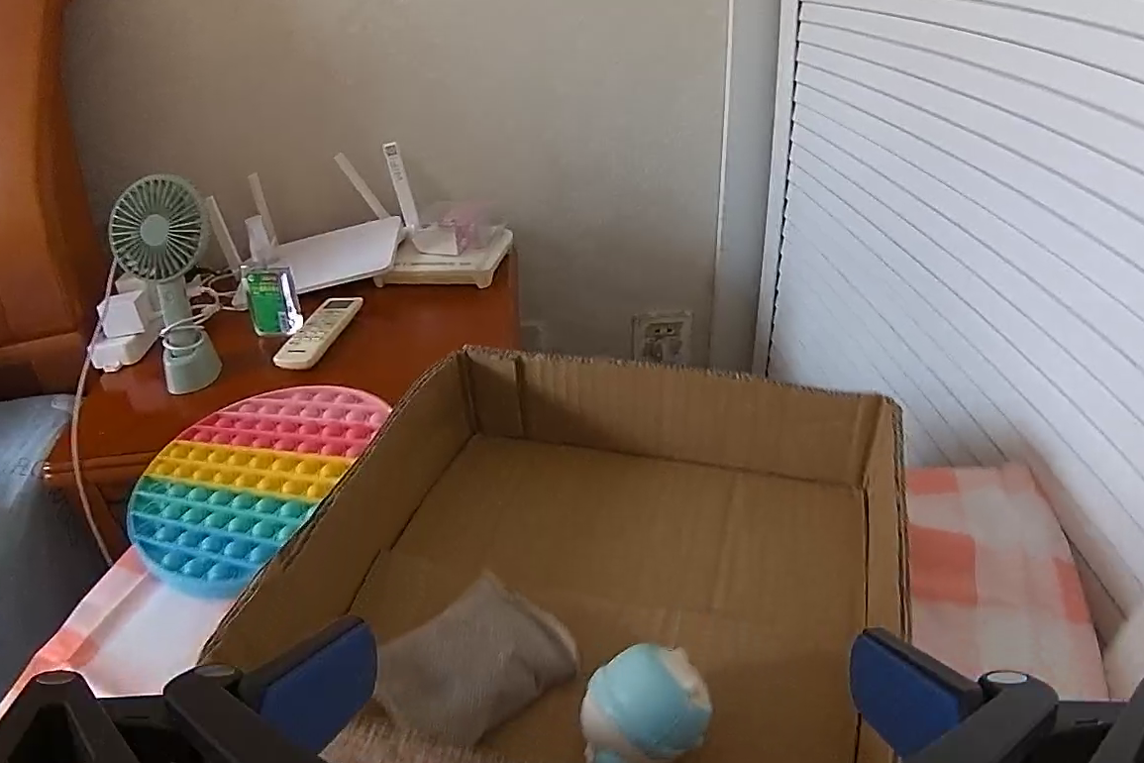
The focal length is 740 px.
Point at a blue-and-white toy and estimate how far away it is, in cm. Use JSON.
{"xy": [647, 706], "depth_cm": 24.5}
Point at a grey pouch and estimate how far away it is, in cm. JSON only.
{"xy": [473, 656], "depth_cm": 29.3}
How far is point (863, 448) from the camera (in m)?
0.398
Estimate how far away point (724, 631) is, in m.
0.332
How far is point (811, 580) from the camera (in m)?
0.355
